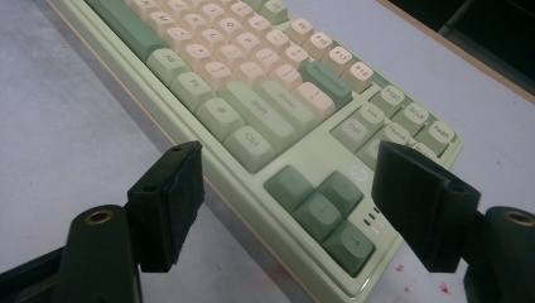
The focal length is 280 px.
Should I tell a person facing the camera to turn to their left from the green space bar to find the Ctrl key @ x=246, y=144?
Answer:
yes
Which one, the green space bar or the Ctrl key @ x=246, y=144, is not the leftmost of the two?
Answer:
the Ctrl key
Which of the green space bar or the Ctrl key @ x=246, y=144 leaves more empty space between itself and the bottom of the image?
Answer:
the green space bar
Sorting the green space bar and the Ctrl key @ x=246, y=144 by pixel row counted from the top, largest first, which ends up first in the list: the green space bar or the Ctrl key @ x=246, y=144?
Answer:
the Ctrl key
